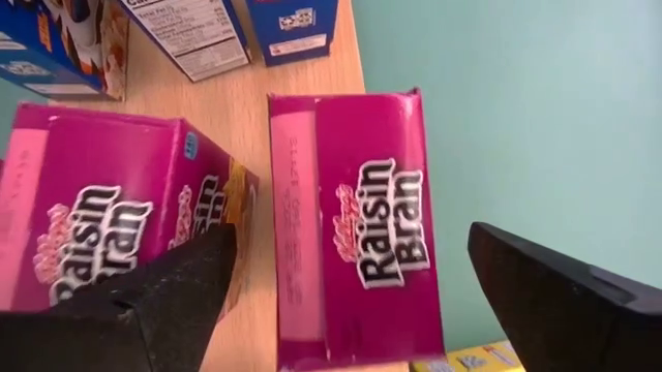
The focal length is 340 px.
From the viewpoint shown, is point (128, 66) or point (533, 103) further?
point (533, 103)

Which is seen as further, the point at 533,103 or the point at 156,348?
the point at 533,103

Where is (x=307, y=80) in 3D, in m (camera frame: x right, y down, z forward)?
(-0.015, -0.068, 0.212)

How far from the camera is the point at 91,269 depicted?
0.081m

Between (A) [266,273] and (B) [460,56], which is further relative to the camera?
(B) [460,56]

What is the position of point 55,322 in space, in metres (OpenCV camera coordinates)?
(-0.037, 0.018, 0.044)

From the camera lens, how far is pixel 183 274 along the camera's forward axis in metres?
0.075

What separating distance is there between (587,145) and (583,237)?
0.068 metres

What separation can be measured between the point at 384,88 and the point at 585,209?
6.69 inches

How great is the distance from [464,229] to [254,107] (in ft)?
0.539

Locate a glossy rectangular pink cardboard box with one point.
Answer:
(358, 227)

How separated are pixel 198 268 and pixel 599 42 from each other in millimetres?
321

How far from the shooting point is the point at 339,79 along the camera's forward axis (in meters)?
0.212

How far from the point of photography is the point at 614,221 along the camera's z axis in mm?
240

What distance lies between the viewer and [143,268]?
74 millimetres

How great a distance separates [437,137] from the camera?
242 millimetres

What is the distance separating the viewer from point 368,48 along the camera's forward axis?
24.7cm

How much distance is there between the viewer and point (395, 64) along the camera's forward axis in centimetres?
24.7

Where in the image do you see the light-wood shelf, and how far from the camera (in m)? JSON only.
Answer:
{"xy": [248, 114], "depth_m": 0.208}
